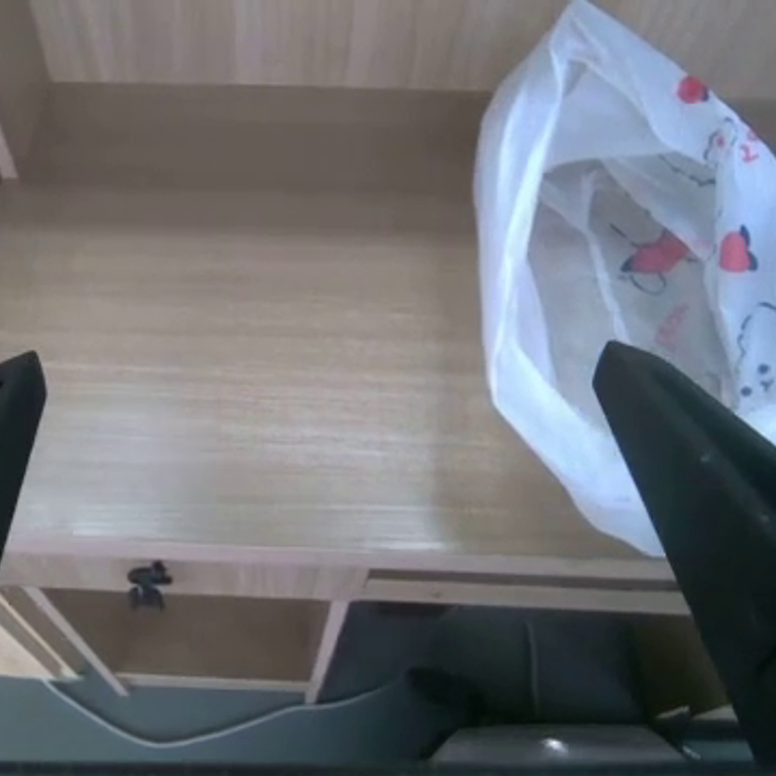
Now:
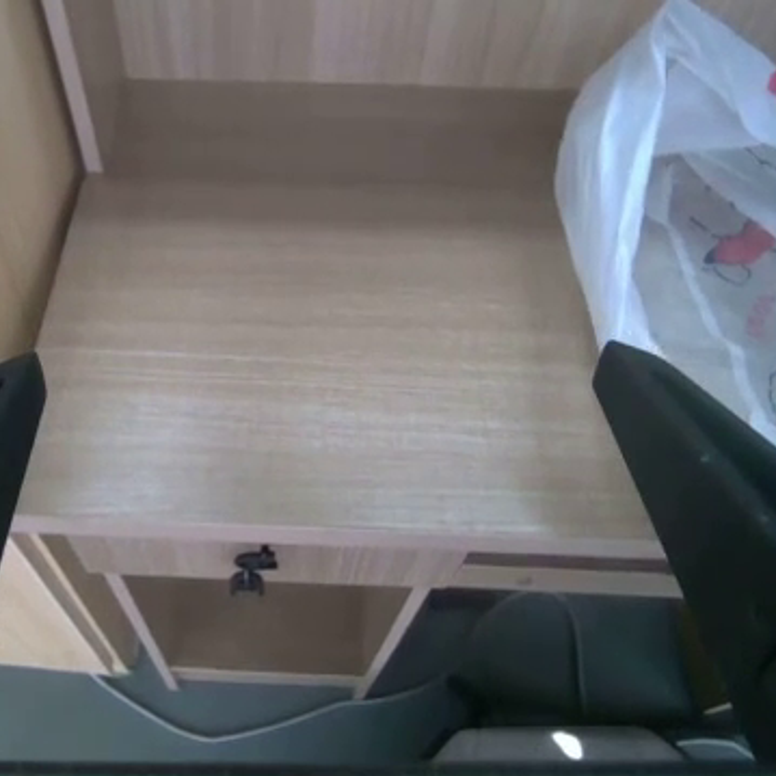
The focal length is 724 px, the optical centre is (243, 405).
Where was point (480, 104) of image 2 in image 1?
[409, 108]
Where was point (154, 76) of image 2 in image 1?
[79, 79]
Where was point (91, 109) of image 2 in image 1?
[1, 114]
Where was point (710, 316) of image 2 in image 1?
[622, 326]
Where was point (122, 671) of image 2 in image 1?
[71, 676]
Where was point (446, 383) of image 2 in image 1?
[347, 395]
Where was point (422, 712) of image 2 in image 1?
[373, 717]
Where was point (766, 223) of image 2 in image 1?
[679, 232]
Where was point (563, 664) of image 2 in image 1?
[516, 669]
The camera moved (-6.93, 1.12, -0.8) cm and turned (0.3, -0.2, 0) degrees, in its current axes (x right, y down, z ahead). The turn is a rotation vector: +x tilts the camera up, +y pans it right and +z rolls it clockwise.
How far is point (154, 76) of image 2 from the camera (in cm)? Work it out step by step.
In image 1: (79, 79)
Lens distortion: small
Without the rotation = (79, 79) rotated by (-0.3, 0.2, 0) degrees = (82, 84)
Disparity in x = 82 - 154 = -72 px
Pixels from centre = 82 - 243 = -161 px
Depth = (focal length * move right - pixels from centre * move ahead) / disparity = (724 * (-6.93) - (-161) * (-0.8)) / (-72) = (-5017.32 - 128.8) / (-72) = -5146.12 / (-72) = 71.5 cm
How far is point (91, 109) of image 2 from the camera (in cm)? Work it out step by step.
In image 1: (1, 114)
Lens distortion: small
Without the rotation = (1, 114) rotated by (-0.3, 0.2, 0) degrees = (4, 119)
Disparity in x = 4 - 91 = -87 px
Pixels from centre = 4 - 243 = -239 px
Depth = (focal length * move right - pixels from centre * move ahead) / disparity = (724 * (-6.93) - (-239) * (-0.8)) / (-87) = (-5017.32 - 191.2) / (-87) = -5208.52 / (-87) = 59.9 cm
